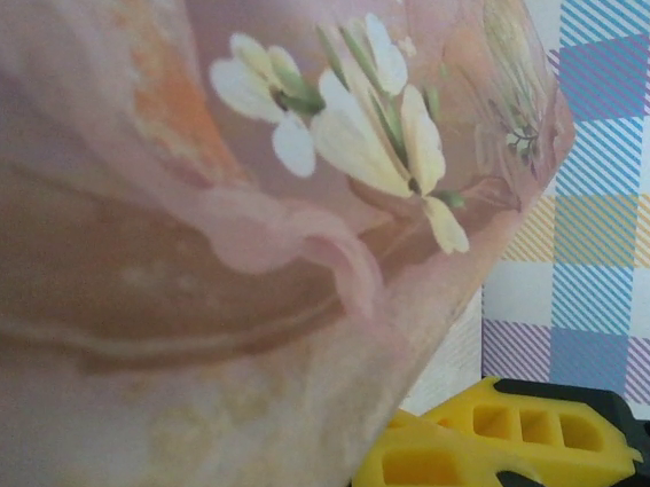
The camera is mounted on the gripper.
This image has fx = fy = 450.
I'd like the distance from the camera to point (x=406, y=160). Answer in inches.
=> About 3.0 inches.
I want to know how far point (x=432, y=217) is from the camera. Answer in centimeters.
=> About 7.9 centimeters.
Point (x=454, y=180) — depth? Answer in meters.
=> About 0.086 meters.
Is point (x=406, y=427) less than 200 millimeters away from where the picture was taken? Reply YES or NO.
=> YES.
